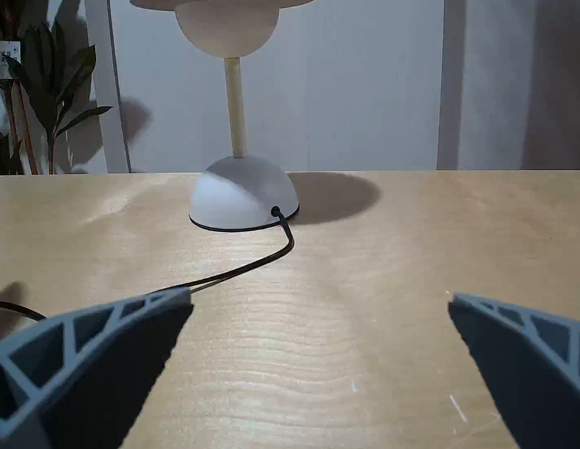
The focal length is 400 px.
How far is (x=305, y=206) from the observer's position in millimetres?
442

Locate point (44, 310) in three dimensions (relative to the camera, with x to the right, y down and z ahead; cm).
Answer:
(-17.6, 6.3, 28.1)

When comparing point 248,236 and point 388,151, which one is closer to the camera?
point 248,236

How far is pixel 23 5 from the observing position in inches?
48.49

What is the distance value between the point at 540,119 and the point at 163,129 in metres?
1.69

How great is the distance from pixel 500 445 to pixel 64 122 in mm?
1716

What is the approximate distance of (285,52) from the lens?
1564mm

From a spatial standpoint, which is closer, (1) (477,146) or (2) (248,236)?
(2) (248,236)

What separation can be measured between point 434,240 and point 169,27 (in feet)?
5.14

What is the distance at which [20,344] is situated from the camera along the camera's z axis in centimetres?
7.2

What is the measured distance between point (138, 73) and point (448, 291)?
167.2 centimetres

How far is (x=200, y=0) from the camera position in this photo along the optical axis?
324 millimetres

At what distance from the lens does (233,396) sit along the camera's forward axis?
20.6cm

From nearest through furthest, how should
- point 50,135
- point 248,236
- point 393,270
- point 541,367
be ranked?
point 541,367, point 393,270, point 248,236, point 50,135

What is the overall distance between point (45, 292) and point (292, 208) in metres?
0.23

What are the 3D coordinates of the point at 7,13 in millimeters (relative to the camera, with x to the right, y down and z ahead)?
(-967, -691, 1186)

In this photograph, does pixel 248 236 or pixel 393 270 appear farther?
pixel 248 236

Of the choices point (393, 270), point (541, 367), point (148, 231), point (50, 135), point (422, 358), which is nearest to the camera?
point (541, 367)

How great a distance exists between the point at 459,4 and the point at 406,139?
63.0 centimetres

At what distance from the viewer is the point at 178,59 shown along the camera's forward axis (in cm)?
158.3

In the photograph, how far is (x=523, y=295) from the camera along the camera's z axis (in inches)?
10.34

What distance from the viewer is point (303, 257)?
0.34m

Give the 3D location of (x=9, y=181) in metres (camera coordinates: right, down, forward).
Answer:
(-0.449, -0.063, 0.608)
